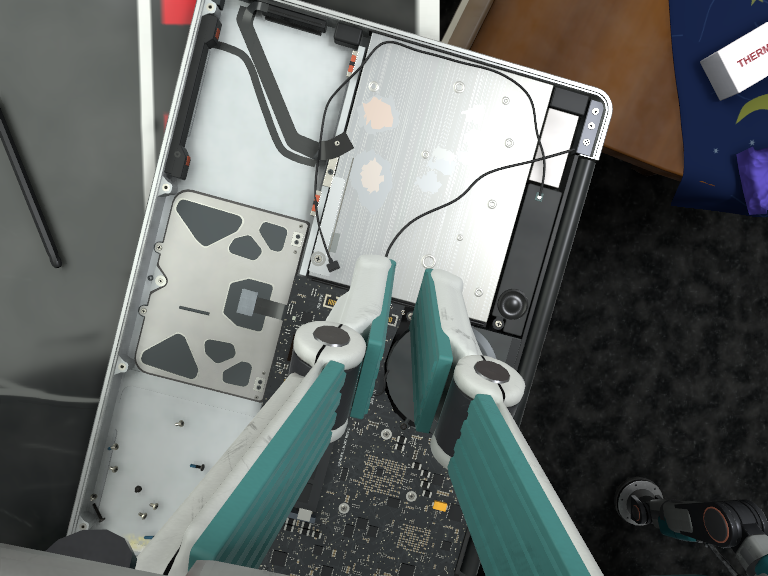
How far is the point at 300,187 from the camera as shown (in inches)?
11.60

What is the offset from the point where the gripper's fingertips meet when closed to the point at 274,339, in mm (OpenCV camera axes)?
(-67, 20, 126)

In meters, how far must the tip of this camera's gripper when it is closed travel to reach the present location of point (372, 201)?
0.129

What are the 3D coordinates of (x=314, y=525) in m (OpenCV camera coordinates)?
(-0.039, 0.134, 0.301)

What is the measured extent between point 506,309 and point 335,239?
0.332 feet

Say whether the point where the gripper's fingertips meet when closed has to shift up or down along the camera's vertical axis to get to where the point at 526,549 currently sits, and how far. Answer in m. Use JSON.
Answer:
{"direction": "down", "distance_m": 0.036}

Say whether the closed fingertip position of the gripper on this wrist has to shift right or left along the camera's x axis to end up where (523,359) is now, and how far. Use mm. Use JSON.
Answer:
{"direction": "right", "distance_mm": 72}

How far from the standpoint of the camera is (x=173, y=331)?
29.6cm

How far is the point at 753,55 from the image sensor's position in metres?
0.510

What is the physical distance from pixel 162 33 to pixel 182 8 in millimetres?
18

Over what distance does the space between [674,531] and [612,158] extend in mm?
697

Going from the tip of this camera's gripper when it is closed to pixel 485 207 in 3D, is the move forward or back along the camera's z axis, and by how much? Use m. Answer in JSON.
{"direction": "forward", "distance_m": 0.118}

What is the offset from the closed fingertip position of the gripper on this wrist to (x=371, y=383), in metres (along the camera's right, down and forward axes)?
(-0.009, 0.015, -0.038)

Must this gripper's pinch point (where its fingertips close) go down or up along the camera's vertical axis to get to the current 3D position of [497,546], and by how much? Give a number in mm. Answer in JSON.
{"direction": "down", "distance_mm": 40}

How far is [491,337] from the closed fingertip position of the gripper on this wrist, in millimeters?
135

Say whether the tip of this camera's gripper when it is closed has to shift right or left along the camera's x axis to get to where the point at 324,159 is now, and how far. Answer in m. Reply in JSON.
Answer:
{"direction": "left", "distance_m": 0.038}

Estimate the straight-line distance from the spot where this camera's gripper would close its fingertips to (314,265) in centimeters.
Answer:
12.6

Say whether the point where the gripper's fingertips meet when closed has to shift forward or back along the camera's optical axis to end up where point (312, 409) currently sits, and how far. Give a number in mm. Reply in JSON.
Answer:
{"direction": "back", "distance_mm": 71}

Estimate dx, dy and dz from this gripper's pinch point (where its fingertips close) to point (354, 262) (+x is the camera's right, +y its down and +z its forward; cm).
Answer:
(-2.2, -2.3, 11.7)

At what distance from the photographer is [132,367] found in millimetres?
295
